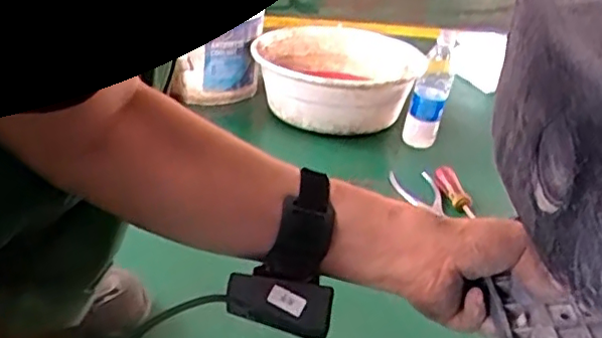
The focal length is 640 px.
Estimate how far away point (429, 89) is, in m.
1.173
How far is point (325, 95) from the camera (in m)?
1.282
